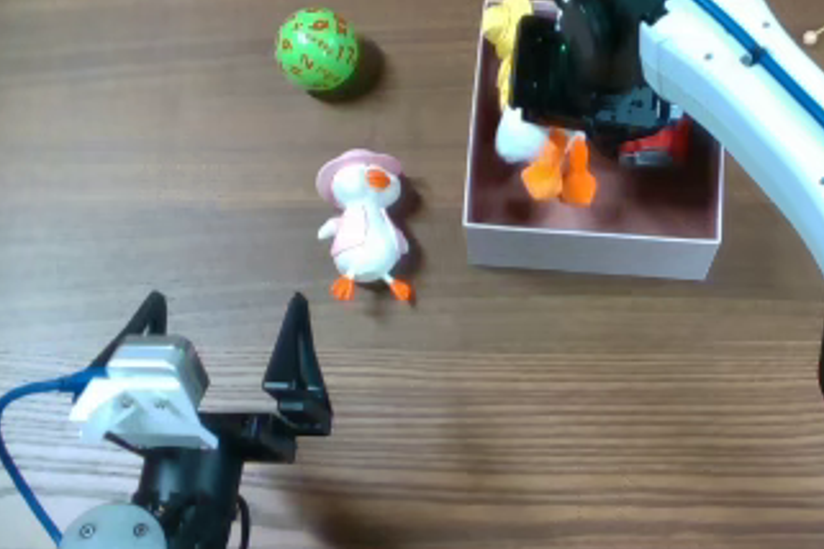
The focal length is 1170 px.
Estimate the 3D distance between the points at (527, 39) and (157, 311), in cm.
30.1
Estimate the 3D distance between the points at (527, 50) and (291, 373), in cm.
26.5
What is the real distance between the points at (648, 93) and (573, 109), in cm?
5.4
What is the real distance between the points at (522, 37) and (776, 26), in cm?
24.4
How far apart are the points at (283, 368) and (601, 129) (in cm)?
26.8
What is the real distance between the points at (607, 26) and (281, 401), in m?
0.29
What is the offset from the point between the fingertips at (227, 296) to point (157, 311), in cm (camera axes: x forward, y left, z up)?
0.8, 4.7, -1.0
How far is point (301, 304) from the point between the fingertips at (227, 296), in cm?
5.2
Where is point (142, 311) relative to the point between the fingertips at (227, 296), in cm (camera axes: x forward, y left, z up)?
-1.0, 5.1, -1.0
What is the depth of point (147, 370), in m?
0.76
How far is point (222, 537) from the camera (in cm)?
68.3
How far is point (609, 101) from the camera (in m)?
0.76
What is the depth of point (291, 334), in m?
0.71
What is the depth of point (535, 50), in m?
0.78
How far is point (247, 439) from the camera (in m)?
0.69
